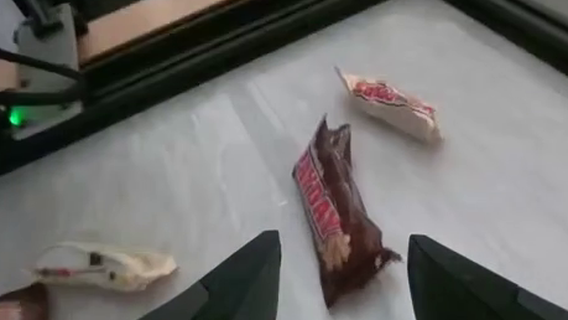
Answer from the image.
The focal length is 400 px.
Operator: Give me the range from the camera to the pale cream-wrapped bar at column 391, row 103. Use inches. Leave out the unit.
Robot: 8.4
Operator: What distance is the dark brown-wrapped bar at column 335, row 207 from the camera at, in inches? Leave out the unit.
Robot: 6.7
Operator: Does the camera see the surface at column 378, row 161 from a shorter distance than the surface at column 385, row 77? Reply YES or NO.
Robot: YES.
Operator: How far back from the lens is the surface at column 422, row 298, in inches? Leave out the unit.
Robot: 3.6
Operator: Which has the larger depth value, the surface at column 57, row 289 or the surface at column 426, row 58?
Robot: surface at column 426, row 58
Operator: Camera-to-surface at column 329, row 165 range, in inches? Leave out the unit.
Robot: 7.2
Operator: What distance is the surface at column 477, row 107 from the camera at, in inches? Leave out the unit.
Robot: 8.5
